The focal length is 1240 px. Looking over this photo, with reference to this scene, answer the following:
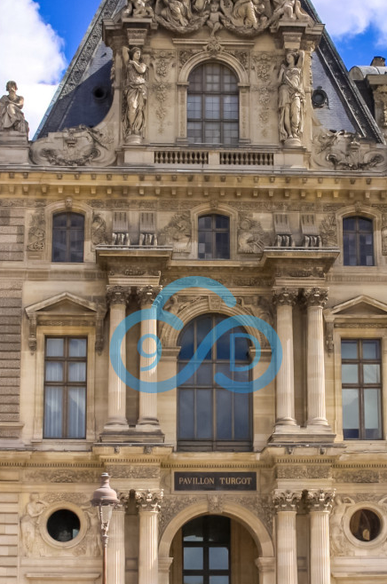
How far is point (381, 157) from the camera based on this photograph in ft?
145

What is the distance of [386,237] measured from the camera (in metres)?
43.7

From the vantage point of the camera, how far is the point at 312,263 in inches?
1661

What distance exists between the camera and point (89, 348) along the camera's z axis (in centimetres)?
4234

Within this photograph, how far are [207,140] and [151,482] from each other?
41.2 ft

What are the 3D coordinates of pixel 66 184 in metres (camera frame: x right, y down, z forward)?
(-4.40, -3.72, 42.88)

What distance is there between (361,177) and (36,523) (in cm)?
1626

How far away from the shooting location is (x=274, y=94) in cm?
4474

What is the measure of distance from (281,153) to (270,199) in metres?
1.70

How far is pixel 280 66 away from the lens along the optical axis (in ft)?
147

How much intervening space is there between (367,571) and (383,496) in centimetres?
257

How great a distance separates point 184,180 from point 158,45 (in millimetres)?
5418

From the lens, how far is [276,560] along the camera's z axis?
133 ft

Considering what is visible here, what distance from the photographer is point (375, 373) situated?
4304 cm

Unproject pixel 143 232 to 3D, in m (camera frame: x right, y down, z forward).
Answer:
(-1.73, -2.07, 42.79)

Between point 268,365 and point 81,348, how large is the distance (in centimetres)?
647

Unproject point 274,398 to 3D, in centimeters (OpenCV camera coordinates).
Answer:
(277, 362, 4205)

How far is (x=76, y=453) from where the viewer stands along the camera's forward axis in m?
41.0
